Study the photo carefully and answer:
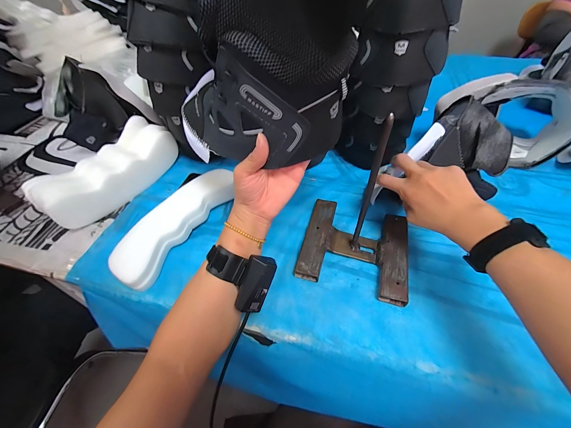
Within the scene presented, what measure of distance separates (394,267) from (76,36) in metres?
1.11

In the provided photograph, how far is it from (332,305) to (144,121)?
22.02 inches

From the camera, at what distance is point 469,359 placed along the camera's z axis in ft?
1.11

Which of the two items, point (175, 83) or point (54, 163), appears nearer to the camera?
point (175, 83)

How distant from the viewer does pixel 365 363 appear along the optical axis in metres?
0.35

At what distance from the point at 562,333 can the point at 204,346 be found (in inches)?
13.92

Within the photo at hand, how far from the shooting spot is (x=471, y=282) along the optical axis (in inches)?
15.97

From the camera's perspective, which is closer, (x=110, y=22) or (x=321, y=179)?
(x=321, y=179)

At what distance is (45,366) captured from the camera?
0.61m

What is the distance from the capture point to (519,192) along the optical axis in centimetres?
52.5

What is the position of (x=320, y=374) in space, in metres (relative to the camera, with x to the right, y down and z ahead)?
(0.052, 0.239, 0.394)

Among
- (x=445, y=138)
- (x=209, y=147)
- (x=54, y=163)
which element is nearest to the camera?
(x=209, y=147)

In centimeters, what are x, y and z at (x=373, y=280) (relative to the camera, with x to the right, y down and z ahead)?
(13.9, 10.5, 41.7)

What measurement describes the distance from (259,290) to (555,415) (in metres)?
0.38

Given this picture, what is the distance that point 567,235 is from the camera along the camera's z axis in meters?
0.46

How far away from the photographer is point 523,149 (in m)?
0.62

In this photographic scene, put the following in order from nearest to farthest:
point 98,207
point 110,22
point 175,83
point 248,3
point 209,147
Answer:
1. point 248,3
2. point 209,147
3. point 175,83
4. point 98,207
5. point 110,22

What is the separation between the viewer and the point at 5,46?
837mm

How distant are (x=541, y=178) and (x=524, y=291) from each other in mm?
478

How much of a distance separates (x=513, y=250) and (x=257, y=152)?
278 mm

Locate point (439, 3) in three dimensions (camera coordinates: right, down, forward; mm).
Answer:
(209, -285, 356)

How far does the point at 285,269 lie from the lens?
43.1 centimetres

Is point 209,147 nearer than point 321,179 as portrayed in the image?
Yes
